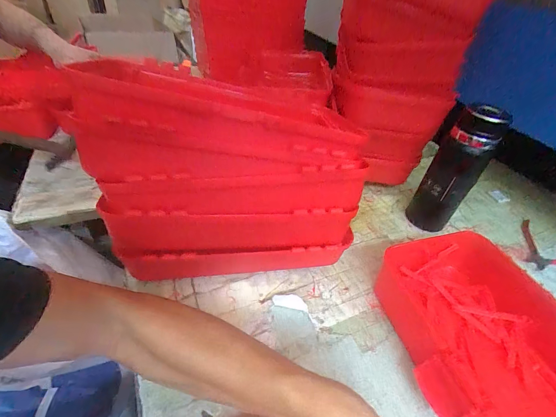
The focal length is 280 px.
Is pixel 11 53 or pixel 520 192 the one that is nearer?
pixel 520 192

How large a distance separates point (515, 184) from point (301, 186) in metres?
0.664

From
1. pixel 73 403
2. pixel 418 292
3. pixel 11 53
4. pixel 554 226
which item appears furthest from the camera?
pixel 11 53

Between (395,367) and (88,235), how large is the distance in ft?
2.046

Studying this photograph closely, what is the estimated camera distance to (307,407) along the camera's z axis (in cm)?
22.9

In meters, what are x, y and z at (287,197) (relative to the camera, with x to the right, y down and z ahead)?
(0.012, -0.014, 0.367)

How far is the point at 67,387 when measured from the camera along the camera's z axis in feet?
1.685

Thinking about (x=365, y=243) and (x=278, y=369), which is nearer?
(x=278, y=369)

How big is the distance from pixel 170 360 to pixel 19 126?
815mm

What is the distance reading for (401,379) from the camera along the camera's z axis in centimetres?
36.7

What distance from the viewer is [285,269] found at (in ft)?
1.533

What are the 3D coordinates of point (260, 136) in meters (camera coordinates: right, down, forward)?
(-0.020, -0.084, 0.331)

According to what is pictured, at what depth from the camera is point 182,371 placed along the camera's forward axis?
250mm

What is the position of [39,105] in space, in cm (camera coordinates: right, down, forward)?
(-56.1, -24.3, 66.9)

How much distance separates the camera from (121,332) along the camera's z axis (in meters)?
0.250

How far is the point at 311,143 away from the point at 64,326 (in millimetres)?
300

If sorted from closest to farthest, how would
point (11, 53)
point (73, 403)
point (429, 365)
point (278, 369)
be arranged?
point (278, 369) < point (429, 365) < point (73, 403) < point (11, 53)

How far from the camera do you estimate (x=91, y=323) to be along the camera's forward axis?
0.244 meters

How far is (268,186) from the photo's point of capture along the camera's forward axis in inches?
14.14

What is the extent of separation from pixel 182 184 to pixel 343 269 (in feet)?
0.990

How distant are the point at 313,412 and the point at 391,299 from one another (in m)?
0.267

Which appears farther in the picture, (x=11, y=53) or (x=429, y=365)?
(x=11, y=53)

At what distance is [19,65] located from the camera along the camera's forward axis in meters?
0.700
